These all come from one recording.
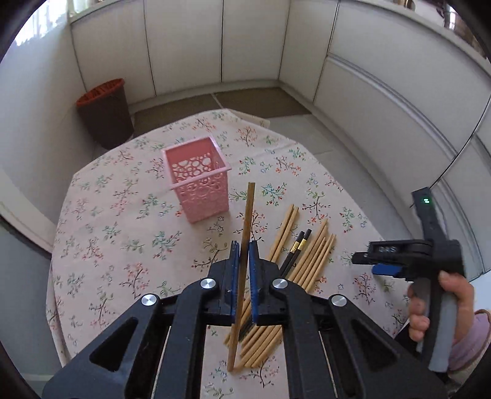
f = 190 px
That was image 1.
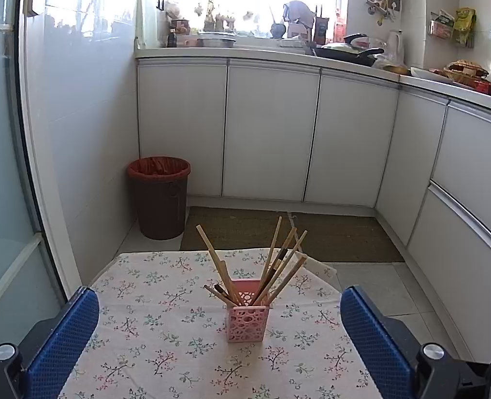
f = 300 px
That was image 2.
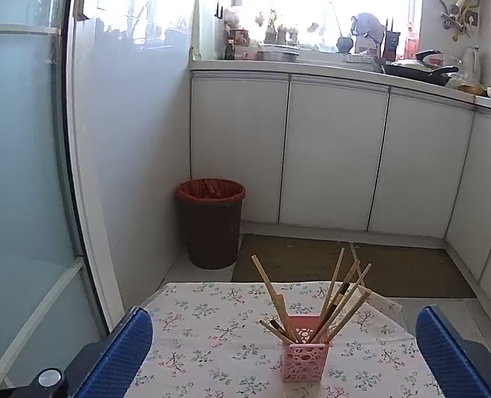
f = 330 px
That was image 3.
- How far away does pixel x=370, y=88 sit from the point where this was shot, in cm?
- 115.6 centimetres.
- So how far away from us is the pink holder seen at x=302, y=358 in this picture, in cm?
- 45.9 centimetres.
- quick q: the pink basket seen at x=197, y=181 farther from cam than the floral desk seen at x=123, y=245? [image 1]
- No.
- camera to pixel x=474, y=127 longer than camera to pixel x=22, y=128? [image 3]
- Yes.
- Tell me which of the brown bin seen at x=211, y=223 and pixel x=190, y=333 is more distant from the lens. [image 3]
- The brown bin seen at x=211, y=223.
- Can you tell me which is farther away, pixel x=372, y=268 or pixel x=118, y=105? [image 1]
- Pixel x=118, y=105.
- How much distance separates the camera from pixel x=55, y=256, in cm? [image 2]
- 47.8 centimetres.
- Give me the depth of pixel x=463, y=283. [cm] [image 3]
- 111.2 centimetres.
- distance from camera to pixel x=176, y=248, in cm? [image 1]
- 26.2 centimetres.
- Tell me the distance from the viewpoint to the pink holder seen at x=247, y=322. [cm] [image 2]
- 48.5 centimetres.
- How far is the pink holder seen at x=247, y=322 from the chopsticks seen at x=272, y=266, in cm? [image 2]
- 10.9 centimetres.
